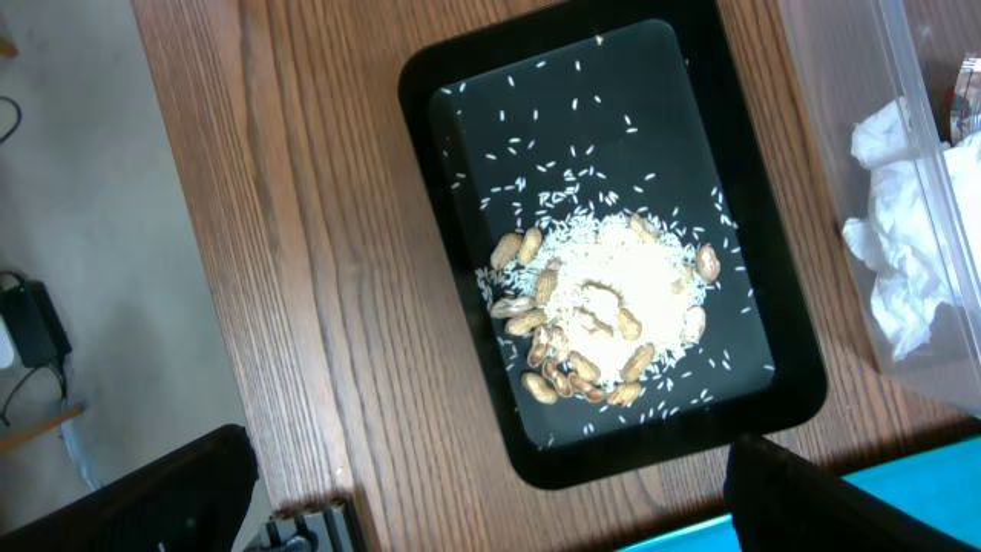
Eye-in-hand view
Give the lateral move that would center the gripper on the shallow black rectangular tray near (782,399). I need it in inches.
right by 7.2 inches
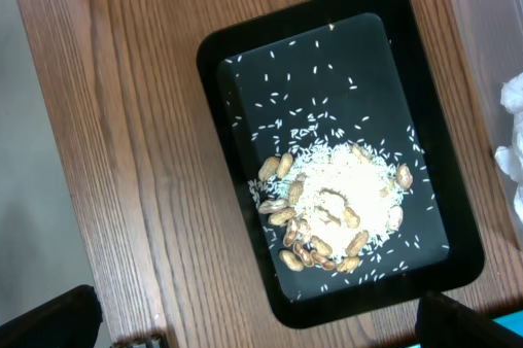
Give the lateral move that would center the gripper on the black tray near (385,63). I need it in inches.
right by 4.7 inches
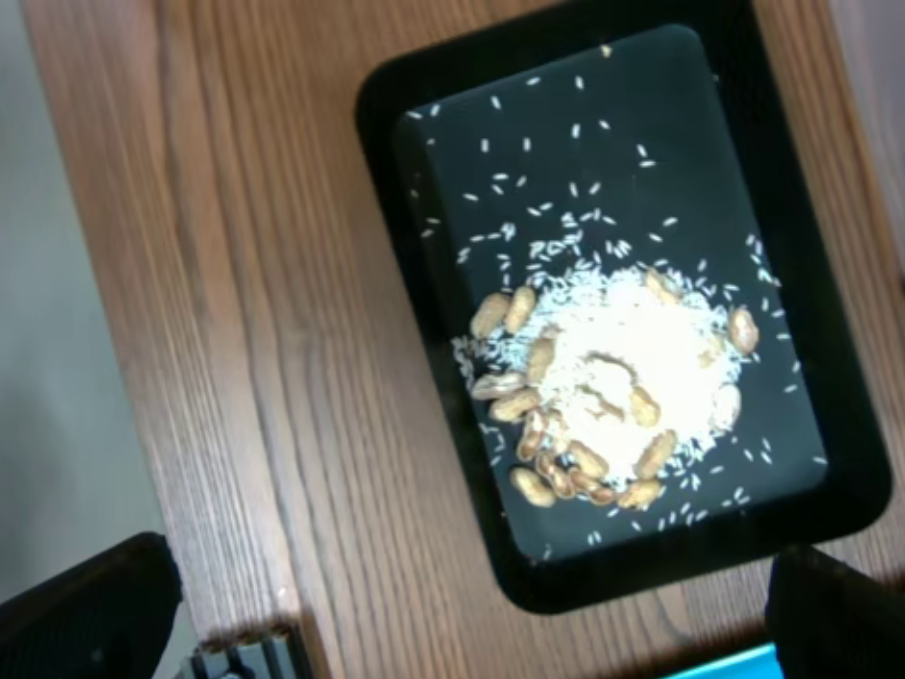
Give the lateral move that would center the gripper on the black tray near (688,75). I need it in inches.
right by 4.3 inches
